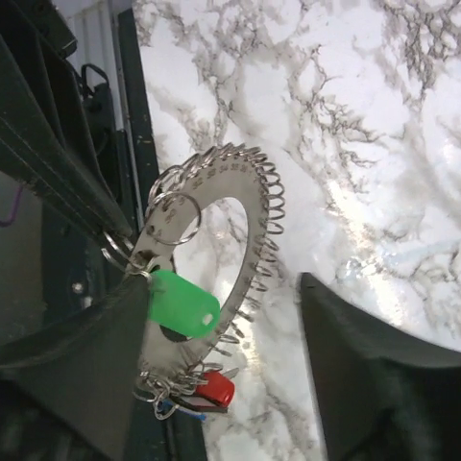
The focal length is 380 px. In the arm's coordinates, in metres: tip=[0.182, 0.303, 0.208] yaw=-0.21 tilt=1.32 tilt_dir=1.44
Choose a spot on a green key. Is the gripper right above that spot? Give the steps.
Green key: pixel (182, 307)
Going straight down, the gripper lands at: (298, 347)
Error right in the image ~ -0.021 m
Error up in the image ~ -0.006 m (measured parallel to the ground, though from here the point appears above the landing spot)
Image right, in the arm's axes = (cos(yaw), sin(yaw)) = (cos(-0.21), sin(-0.21)) = (0.978, -0.208)
Image up, in the arm's axes = (-sin(yaw), cos(yaw)) = (0.208, 0.978)
Move = error right * image right + error up * image up = -0.021 * (0.978, -0.208) + (-0.006) * (0.208, 0.978) = (-0.022, -0.001) m
New position = tip + move = (0.182, 0.303) + (-0.022, -0.001) = (0.160, 0.302) m
Distance to move = sqrt((-0.022)**2 + (-0.001)**2) = 0.022 m
Lined up (within 0.02 m)? 0.022 >= 0.02, so no
